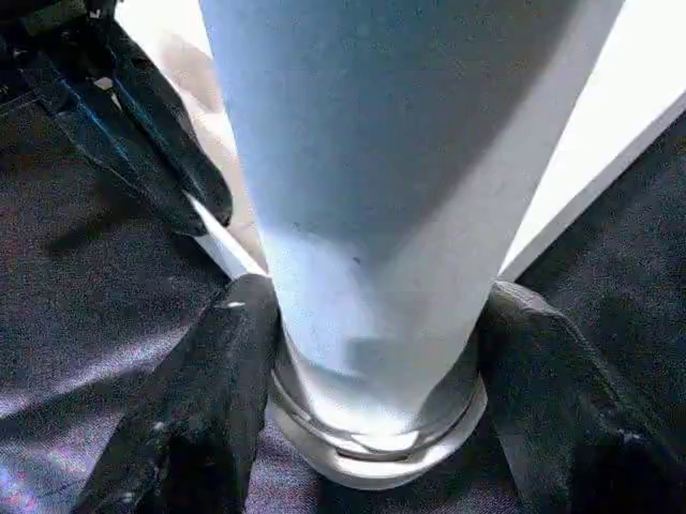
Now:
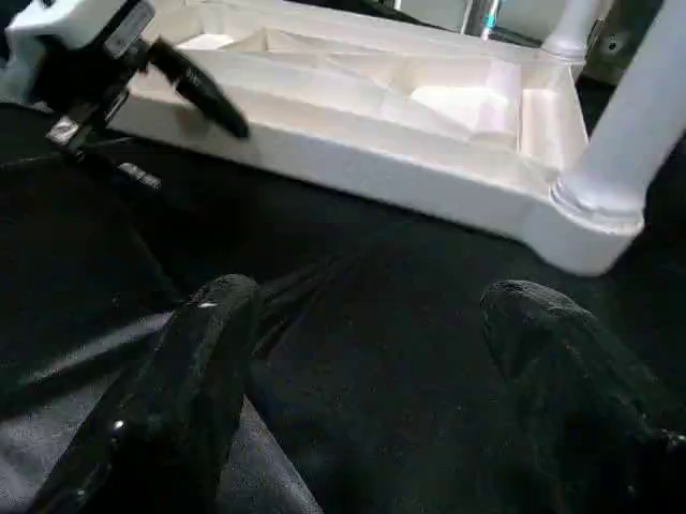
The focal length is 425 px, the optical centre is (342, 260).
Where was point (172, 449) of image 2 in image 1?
on the gripper
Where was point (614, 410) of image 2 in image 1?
on the gripper
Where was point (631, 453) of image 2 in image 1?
on the gripper
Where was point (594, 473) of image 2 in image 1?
on the gripper
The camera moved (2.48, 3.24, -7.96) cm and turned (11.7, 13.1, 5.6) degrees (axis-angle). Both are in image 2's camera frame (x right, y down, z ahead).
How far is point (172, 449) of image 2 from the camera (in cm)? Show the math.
In image 1: it moves with the camera, so can't triangulate
Depth by eye ≈ 5.6 cm
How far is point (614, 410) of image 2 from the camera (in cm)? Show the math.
In image 1: it moves with the camera, so can't triangulate
Depth by eye ≈ 6.5 cm
